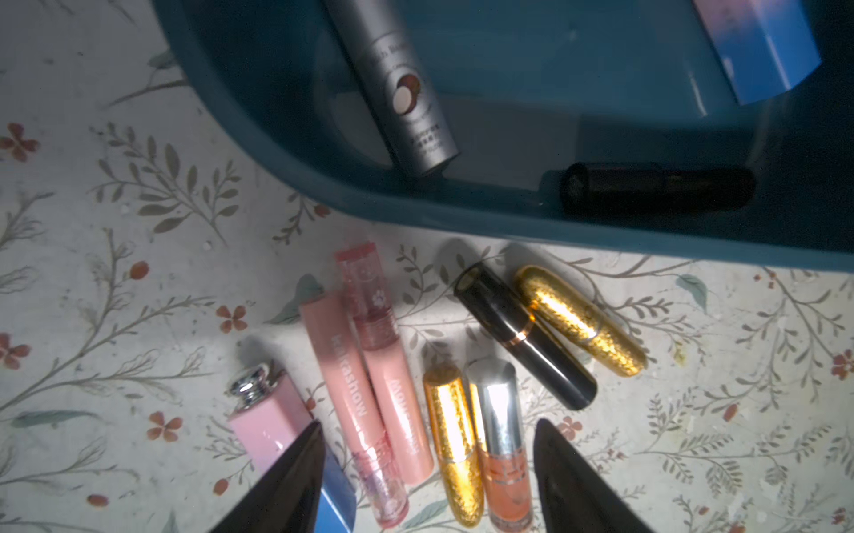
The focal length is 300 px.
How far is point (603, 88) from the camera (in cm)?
13.0
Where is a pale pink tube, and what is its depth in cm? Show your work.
Location: (369, 302)
Edge pixels: (369, 370), (406, 360)
Size in pixels = √((406 - 369)² + (370 - 360)²) = 38 px
True size ≈ 1.6 cm
Distance from the camera = focal length · true size / size in pixels = 300 · 1.6 / 38 = 12.6 cm
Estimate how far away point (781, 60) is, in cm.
11.8
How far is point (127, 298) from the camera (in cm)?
12.1
